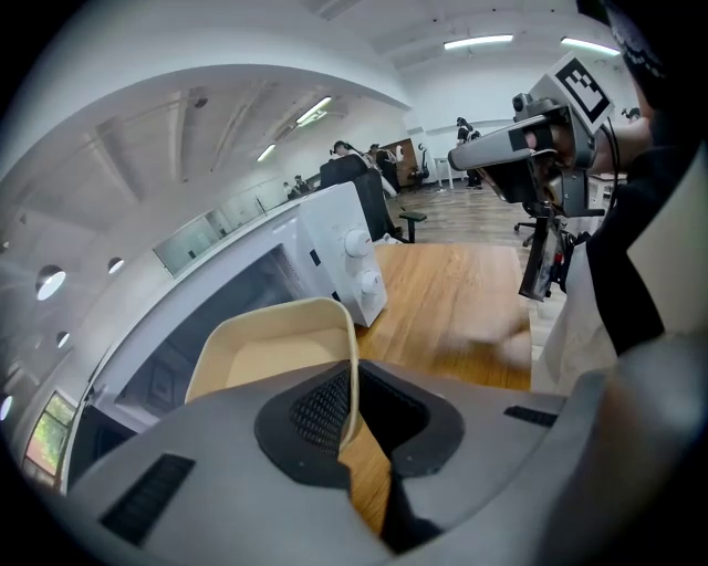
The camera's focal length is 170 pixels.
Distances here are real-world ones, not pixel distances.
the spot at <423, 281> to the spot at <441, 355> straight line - 19 cm.
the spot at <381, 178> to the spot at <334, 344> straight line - 132 cm.
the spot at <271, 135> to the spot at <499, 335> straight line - 567 cm.
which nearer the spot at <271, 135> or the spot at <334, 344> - The spot at <334, 344>.
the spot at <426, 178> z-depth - 382 cm.
